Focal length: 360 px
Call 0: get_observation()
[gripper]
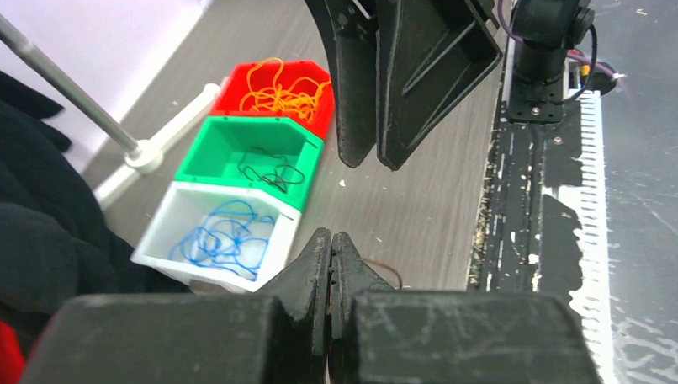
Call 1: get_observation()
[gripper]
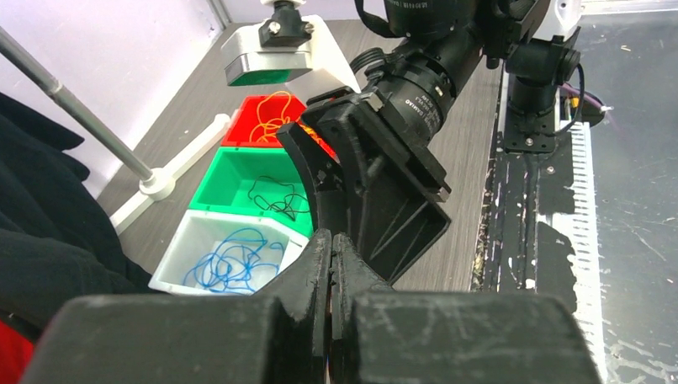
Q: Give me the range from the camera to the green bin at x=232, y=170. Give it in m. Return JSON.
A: {"value_m": 0.611}
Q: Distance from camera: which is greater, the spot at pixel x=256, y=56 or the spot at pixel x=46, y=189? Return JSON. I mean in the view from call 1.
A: {"value": "spot at pixel x=46, y=189"}
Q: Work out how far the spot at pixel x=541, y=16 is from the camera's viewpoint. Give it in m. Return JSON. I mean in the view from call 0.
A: {"value_m": 0.448}
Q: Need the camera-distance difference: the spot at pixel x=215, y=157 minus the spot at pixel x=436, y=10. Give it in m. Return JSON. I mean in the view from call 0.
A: {"value_m": 0.392}
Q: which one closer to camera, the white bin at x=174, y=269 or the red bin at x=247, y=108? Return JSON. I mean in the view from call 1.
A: {"value": "white bin"}
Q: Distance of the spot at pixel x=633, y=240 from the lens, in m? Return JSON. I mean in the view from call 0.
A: {"value_m": 0.403}
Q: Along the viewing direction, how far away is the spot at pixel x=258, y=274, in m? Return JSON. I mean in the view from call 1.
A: {"value_m": 0.526}
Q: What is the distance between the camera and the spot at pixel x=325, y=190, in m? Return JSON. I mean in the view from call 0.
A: {"value_m": 0.532}
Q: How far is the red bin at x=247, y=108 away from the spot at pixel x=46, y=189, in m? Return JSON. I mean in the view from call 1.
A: {"value_m": 0.323}
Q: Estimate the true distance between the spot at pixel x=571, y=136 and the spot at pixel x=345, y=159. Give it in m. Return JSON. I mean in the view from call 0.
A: {"value_m": 0.420}
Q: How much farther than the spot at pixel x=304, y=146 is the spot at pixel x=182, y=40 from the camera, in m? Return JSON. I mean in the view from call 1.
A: {"value_m": 0.652}
